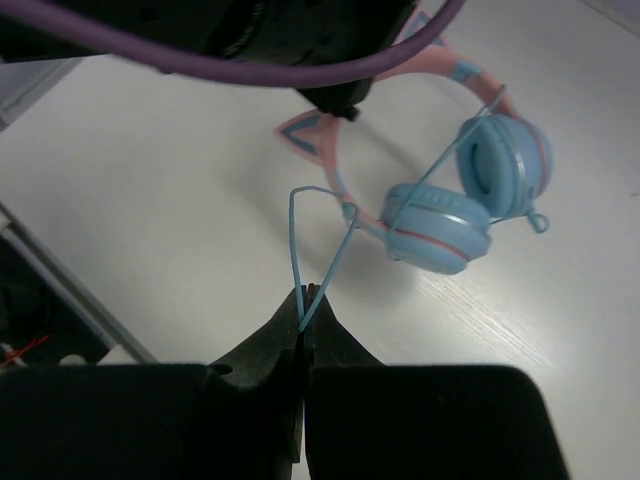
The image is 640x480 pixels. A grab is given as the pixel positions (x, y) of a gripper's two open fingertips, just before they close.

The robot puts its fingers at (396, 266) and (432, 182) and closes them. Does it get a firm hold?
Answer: Yes

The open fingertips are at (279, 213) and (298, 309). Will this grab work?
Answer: No

